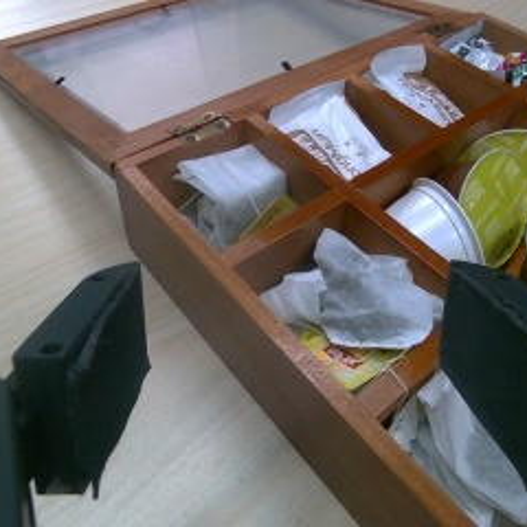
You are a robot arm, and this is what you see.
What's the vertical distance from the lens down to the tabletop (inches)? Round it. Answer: 7 in
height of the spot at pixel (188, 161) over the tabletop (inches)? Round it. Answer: 2 in
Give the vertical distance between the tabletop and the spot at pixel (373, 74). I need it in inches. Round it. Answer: 2 in
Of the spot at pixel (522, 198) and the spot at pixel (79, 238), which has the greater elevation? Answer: the spot at pixel (522, 198)
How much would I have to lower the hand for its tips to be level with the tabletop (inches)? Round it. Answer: 3 in
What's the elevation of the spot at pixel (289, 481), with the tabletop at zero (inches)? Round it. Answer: 0 in
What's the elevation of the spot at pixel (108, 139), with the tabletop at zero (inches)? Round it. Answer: 2 in
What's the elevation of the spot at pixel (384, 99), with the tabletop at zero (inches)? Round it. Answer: 2 in
